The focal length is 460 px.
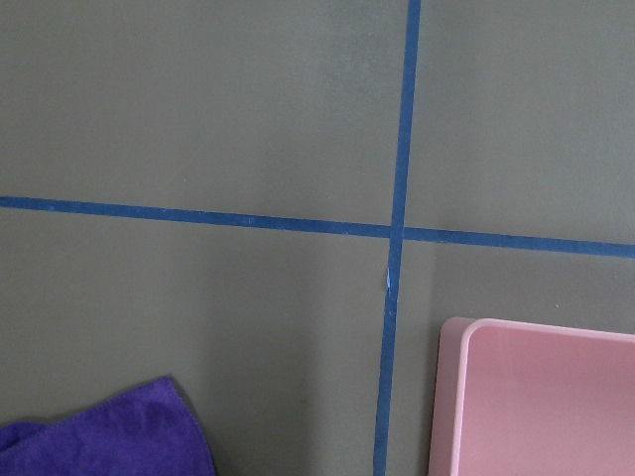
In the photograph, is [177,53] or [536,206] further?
[177,53]

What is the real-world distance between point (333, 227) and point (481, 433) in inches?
7.71

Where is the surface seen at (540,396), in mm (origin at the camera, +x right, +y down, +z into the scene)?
(169, 122, 349)

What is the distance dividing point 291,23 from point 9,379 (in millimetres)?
382

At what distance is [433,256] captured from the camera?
1.203 feet

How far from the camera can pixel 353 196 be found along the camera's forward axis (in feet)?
1.226

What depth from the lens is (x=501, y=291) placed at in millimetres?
361

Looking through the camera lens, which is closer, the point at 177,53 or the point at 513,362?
the point at 513,362

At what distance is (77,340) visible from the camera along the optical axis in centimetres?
38.2

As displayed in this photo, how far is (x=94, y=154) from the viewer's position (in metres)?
0.390

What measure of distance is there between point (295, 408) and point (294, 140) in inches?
8.55

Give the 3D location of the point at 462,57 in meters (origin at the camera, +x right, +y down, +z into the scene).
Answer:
(0.118, -0.147, 0.375)

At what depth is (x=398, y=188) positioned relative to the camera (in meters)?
0.372

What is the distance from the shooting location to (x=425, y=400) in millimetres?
360

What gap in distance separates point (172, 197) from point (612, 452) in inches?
15.58

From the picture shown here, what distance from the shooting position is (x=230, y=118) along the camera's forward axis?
0.385m

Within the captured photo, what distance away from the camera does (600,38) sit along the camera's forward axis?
369 mm

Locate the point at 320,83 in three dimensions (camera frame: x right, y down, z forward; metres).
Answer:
(0.002, -0.127, 0.382)

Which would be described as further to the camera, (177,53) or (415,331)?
(177,53)

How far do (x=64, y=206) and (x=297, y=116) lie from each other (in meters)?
0.211

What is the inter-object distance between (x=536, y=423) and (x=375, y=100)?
0.926 ft
